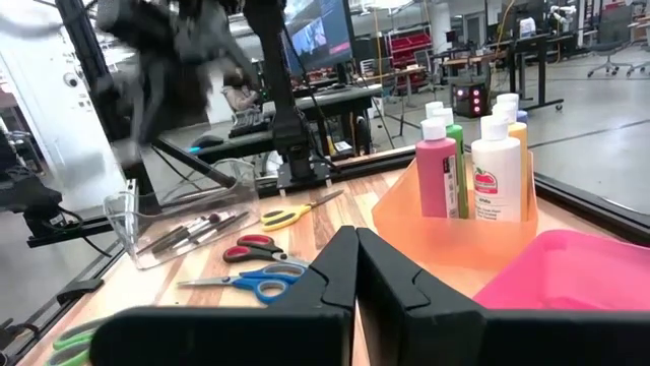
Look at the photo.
[request] So how far away from us is pixel (431,237) in this picture?
A) 244.4cm
B) 39.1cm
C) 72.1cm
D) 132.7cm
[reply] B
[request] Please report the distance between the lens and pixel (605,286).
A) 72.5cm
B) 46.6cm
C) 30.0cm
[reply] C
[request] camera to pixel (382,343) longer than camera to pixel (496,184)?
A) No
B) Yes
[reply] A
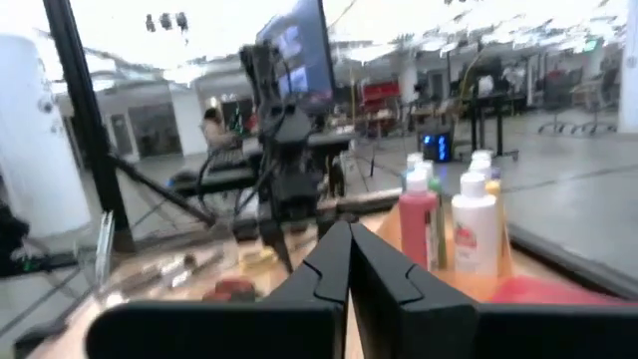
[request] So how far away from us is pixel (271,56) in this picture?
A) 60.5cm
B) 33.8cm
[reply] A
[request] Please report the distance between the lens and pixel (322,138).
A) 76.5cm
B) 558.9cm
C) 288.1cm
D) 148.5cm
[reply] D
[request] camera to pixel (306,66) longer than camera to pixel (254,258)?
A) No
B) Yes
[reply] B
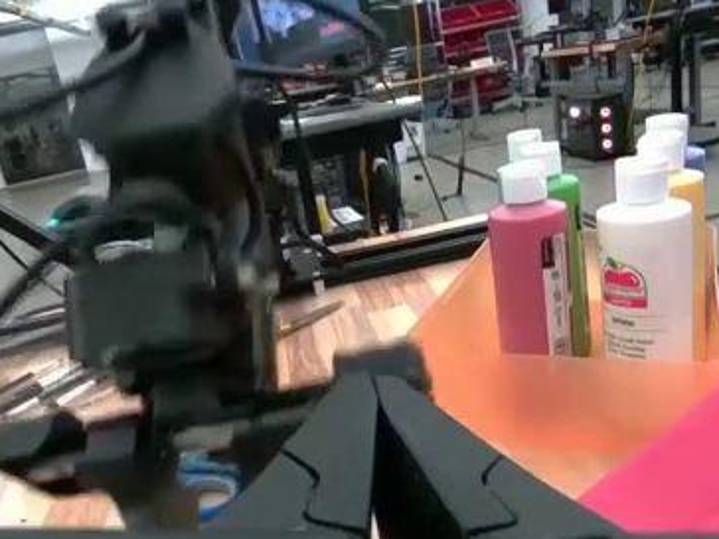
[request] So how far away from us is pixel (583,101) in this picture?
A) 2121.4cm
B) 445.5cm
C) 972.2cm
D) 4629.1cm
[reply] B
[request] Please report the distance between the lens and pixel (623,241).
A) 14.1cm
B) 61.5cm
C) 37.7cm
D) 23.1cm
[reply] C
[request] camera to pixel (54,307) longer than camera to pixel (528,407)?
A) Yes
B) No
[reply] A
